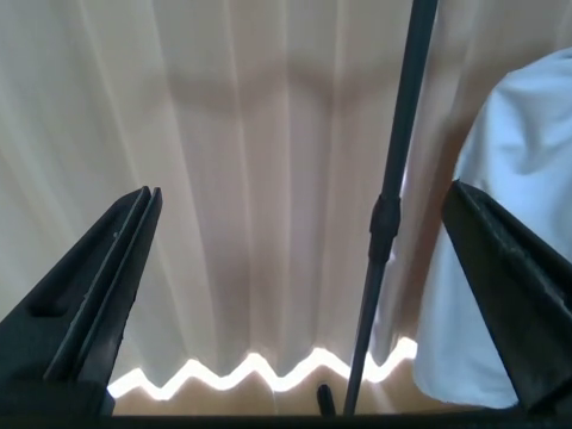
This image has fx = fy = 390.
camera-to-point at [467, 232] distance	18.2 centimetres
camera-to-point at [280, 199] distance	66.8 centimetres
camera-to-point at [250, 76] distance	52.8 centimetres
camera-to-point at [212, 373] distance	102.8 centimetres
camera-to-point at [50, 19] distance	45.2 centimetres
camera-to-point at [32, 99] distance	50.8 centimetres
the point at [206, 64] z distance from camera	51.1 centimetres
